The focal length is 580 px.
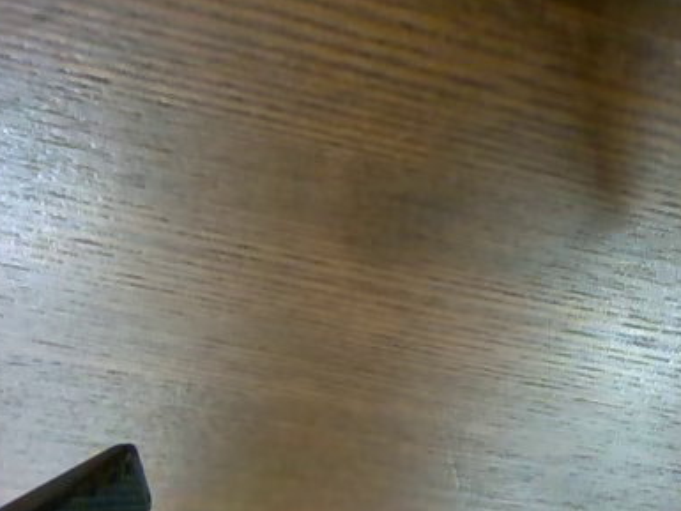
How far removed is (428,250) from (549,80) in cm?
3.8

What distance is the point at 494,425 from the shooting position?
0.14 meters

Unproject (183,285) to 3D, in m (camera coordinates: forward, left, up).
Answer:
(0.125, 0.032, -0.006)

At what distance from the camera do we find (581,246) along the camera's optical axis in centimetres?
10.3

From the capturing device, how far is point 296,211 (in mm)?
110

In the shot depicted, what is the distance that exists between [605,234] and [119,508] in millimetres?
93

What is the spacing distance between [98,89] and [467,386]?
93 mm

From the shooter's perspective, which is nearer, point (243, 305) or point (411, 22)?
point (411, 22)

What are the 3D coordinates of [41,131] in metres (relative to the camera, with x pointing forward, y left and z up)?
(0.109, 0.051, 0.021)

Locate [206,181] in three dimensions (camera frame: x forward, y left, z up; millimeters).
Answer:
(109, 24, 13)

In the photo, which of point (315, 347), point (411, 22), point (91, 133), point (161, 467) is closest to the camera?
point (411, 22)

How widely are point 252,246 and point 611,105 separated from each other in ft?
0.23

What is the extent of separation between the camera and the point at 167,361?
139mm

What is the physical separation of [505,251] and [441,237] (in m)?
0.01

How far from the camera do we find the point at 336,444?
0.485 feet

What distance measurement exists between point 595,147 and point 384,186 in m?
0.04

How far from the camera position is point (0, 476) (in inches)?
6.98

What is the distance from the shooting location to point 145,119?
4.11 inches

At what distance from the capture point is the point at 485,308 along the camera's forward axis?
4.53 inches

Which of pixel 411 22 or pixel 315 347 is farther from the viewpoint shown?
pixel 315 347

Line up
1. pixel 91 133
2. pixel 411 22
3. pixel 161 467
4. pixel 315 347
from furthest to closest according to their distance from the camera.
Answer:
pixel 161 467, pixel 315 347, pixel 91 133, pixel 411 22

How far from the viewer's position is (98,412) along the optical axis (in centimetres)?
15.4

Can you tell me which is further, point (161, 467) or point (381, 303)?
point (161, 467)
